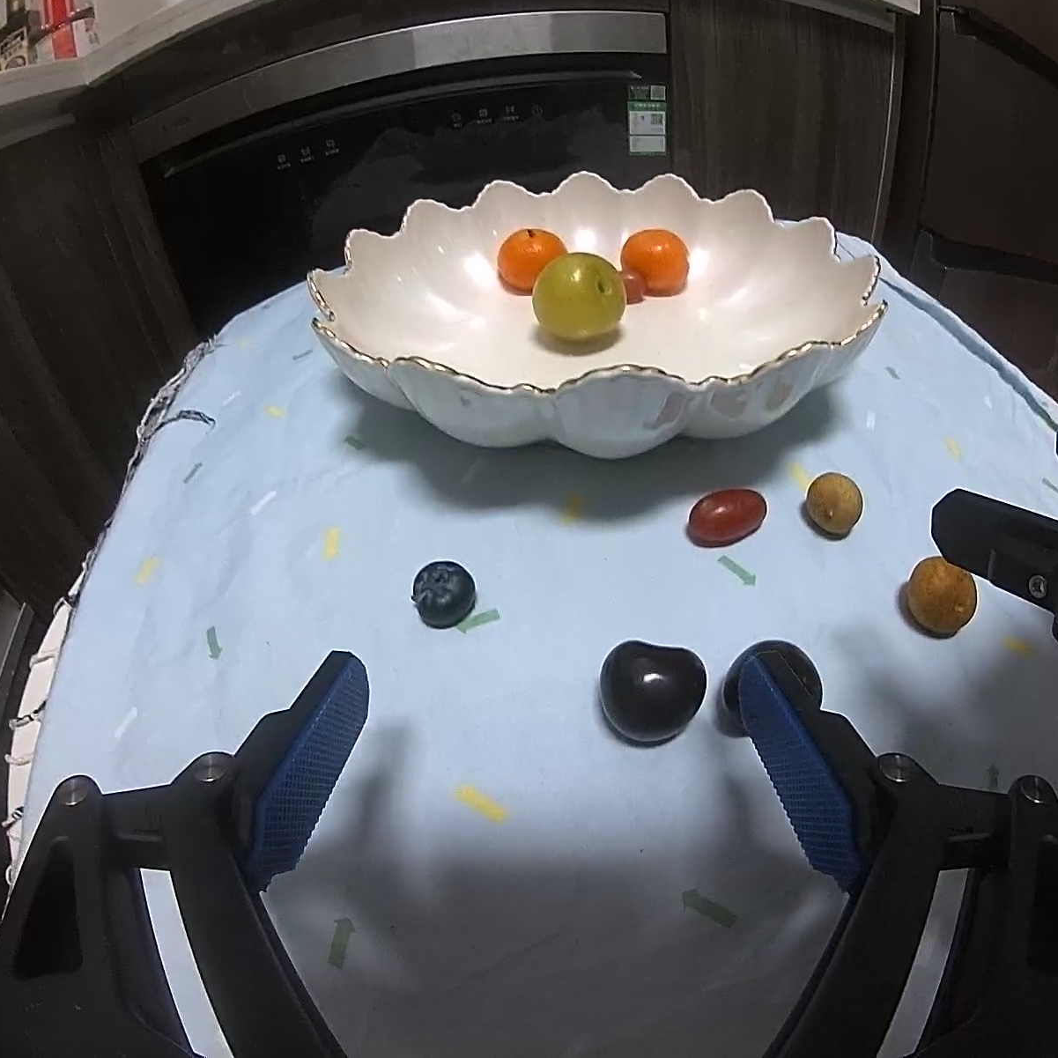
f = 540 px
If the gripper ignored the item closer to the image's bottom edge, which of the red oblong fruit located at (728,514) or the green round fruit located at (576,300) would it pick? the green round fruit
Which would need the larger protective sleeve, the green round fruit located at (576,300) or the blueberry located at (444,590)? the green round fruit
If motion from the dark cherry located at (649,685)'s position to the blueberry's position continued one more equal step, would it end up to the right or left of the blueberry? left
When painting this scene from back to front, would the green round fruit located at (576,300) be painted before the dark cherry located at (649,685)? yes
Suppose the dark cherry located at (649,685) and the blueberry swapped positions. From the camera's view, which side of the dark cherry located at (649,685) would the blueberry sit on, right or left? right
If you convert top-origin pixel y to y-up coordinates using y' = height - y, which has the smaller y', the green round fruit located at (576,300) or the dark cherry located at (649,685)? the dark cherry
